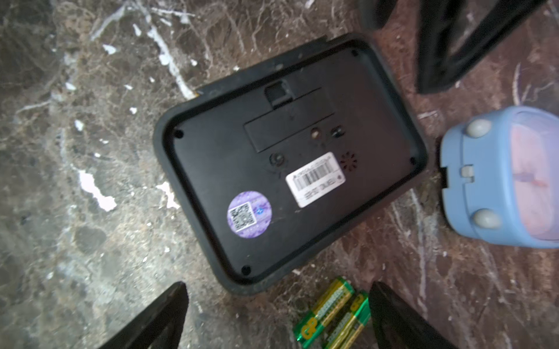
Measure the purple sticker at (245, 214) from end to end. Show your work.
True span ≈ 2.4 cm
Edge pixels: (227, 214), (271, 214)
Apparent span = 271 - 227 = 44 px
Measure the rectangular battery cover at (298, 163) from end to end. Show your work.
True span ≈ 14.1 cm
Edge pixels: (196, 214), (406, 111)
Apparent span = √((406 - 196)² + (214 - 111)²) = 234 px
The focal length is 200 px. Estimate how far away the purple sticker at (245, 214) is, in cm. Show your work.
Distance from the camera = focal length · true span / apparent span = 200 · 2.4 / 44 = 10.9 cm
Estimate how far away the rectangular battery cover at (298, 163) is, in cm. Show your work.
Distance from the camera = focal length · true span / apparent span = 200 · 14.1 / 234 = 12.1 cm
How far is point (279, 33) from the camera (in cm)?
16.3
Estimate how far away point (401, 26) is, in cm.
18.5
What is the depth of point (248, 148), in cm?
11.0
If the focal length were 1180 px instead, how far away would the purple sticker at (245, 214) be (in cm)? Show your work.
Distance from the camera = focal length · true span / apparent span = 1180 · 2.4 / 44 = 64.4 cm
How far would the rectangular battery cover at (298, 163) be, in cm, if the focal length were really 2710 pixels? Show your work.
Distance from the camera = focal length · true span / apparent span = 2710 · 14.1 / 234 = 163.3 cm
